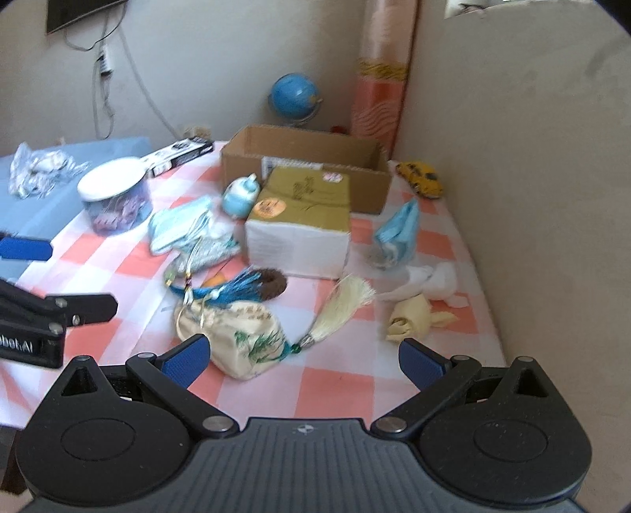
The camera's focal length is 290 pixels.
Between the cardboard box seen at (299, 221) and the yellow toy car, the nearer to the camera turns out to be the cardboard box.
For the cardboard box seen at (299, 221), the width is 9.2 cm.
